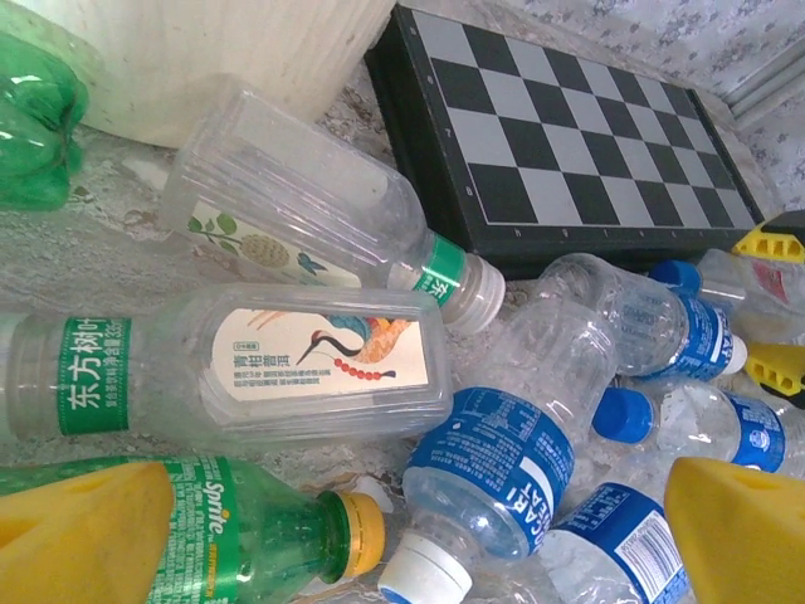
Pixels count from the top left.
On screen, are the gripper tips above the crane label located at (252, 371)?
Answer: No.
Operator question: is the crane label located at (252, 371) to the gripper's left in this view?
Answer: Yes.
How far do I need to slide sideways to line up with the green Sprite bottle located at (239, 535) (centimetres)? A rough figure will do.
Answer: About 5cm to the left.
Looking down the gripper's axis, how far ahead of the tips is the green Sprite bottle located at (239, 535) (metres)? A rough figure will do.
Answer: About 0.03m along the axis.
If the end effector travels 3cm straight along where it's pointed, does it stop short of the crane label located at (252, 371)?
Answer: Yes.
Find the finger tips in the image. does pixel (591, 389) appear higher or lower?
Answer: Pixel (591, 389) is higher in the image.
